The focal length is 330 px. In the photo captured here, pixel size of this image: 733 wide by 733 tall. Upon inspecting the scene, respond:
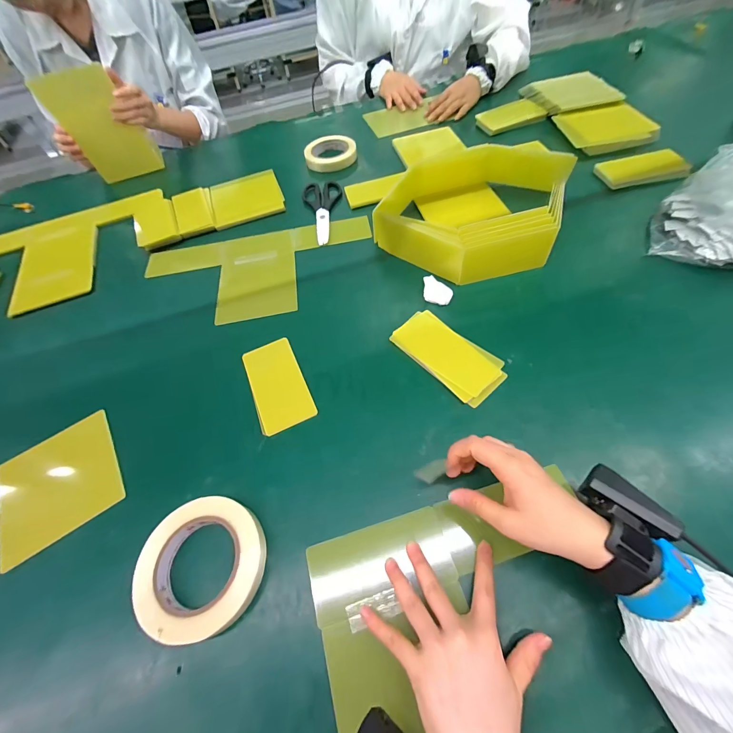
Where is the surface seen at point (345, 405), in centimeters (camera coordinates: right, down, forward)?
(-2.7, 5.1, 42.7)

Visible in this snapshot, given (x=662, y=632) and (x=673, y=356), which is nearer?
(x=662, y=632)

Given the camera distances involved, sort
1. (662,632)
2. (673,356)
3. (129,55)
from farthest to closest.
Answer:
(129,55)
(673,356)
(662,632)

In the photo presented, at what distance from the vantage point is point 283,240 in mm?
600

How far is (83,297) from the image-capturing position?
56.0 centimetres

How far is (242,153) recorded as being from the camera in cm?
98.1

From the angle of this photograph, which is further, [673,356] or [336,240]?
[336,240]

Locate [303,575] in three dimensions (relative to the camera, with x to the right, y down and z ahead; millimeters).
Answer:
(-62, 204, 319)

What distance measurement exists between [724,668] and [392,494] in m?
0.25

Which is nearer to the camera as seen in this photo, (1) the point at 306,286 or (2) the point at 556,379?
(2) the point at 556,379

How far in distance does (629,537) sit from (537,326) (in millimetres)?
281

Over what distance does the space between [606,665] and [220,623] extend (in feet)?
1.08

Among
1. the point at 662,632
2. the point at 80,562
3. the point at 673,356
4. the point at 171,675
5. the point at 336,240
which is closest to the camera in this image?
the point at 662,632

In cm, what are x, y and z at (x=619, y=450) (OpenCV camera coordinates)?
(27.1, 9.0, 35.2)

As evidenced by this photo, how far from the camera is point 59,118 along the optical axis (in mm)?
635

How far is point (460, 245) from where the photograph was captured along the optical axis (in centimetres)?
46.1

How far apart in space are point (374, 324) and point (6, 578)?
1.629 ft

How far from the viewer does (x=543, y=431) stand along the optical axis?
37.2cm

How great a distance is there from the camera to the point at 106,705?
0.28m

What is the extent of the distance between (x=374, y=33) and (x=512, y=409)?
1.02 m

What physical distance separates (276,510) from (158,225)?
0.59 meters

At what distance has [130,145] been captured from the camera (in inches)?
28.31

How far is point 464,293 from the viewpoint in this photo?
1.608ft
